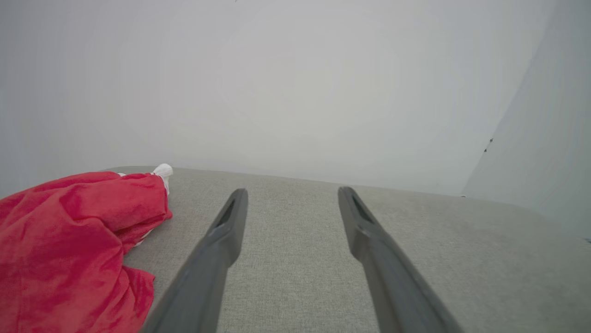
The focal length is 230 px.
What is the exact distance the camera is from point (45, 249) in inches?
6.89

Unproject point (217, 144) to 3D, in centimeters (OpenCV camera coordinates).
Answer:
(-20.2, -4.0, 60.1)

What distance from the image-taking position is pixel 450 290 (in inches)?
10.47

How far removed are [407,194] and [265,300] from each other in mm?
373

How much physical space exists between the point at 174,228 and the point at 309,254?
0.18 metres

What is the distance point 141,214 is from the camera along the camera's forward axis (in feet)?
0.78

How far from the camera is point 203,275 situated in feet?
0.21

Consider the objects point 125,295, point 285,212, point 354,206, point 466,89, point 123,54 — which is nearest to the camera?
point 354,206

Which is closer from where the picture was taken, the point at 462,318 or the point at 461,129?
the point at 462,318

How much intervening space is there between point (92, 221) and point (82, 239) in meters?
0.02

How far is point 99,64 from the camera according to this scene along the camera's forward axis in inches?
19.81

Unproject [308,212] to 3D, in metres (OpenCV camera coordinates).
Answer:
(0.024, 0.084, 0.370)

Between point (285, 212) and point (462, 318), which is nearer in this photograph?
point (462, 318)

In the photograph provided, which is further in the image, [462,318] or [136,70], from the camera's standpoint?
[136,70]

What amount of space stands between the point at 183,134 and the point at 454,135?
76.8 centimetres

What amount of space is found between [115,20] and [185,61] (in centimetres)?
16.2

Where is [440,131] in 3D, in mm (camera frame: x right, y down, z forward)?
(429, -84, 662)

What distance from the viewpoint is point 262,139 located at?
1.999 ft

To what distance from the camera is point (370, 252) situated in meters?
0.07

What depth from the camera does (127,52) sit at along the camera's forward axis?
1.635 ft

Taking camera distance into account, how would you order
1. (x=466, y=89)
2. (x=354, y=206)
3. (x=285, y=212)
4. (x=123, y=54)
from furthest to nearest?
(x=466, y=89), (x=123, y=54), (x=285, y=212), (x=354, y=206)

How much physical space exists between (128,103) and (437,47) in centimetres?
78.0

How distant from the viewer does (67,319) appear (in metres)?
0.18
